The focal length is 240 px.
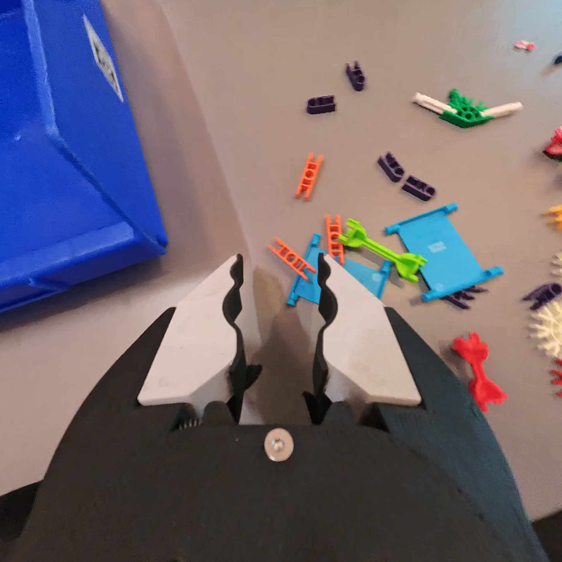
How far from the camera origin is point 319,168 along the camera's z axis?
18.6cm

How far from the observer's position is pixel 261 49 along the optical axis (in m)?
0.207

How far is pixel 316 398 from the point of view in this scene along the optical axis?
15.3 centimetres

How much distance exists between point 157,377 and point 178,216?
5.68 inches

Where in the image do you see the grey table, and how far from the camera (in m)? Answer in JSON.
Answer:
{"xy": [243, 91], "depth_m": 0.200}

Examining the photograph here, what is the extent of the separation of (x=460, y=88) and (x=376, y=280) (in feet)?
0.597

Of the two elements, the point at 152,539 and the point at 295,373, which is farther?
the point at 295,373

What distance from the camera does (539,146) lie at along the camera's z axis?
185 millimetres

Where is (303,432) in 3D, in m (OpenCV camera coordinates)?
(0.005, 0.033, 0.051)

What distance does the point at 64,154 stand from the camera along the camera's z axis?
79mm

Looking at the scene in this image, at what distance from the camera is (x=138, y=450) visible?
0.169 feet

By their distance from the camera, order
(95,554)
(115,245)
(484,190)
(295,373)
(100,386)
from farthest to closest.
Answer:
(484,190) > (295,373) > (115,245) > (100,386) > (95,554)

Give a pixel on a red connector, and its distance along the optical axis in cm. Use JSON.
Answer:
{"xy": [479, 373], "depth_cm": 14.7}

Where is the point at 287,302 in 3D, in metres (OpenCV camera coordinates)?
(0.004, 0.015, 0.164)

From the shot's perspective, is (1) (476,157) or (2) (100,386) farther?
(1) (476,157)

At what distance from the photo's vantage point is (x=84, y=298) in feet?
0.557

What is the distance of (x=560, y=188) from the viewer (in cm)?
17.9

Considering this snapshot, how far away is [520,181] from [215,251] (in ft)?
0.782

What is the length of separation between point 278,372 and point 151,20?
1.070 feet
